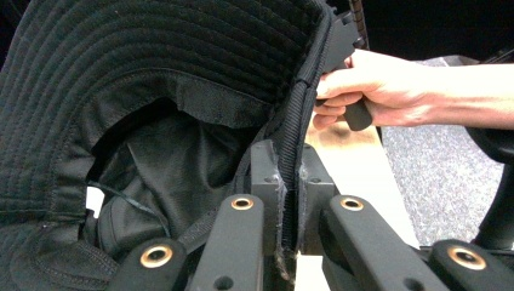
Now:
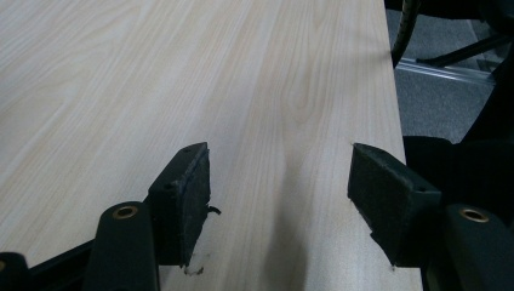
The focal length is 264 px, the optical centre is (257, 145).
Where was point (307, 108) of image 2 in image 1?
out of view
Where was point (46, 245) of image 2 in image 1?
out of view
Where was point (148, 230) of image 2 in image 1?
on the gripper
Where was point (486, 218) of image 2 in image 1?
on the gripper
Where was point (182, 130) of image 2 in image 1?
out of view
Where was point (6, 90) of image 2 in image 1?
out of view
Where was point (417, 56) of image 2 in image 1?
hidden
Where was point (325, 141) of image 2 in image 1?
out of view
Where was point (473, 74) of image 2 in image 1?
hidden
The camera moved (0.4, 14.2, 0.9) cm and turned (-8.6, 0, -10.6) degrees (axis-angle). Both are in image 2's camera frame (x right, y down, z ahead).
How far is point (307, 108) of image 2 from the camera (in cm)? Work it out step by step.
Same point in image 1: out of view, so can't triangulate
Estimated depth ~ 19.0 cm
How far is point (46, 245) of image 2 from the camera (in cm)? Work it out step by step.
Same point in image 1: out of view, so can't triangulate
Estimated depth ~ 12.9 cm
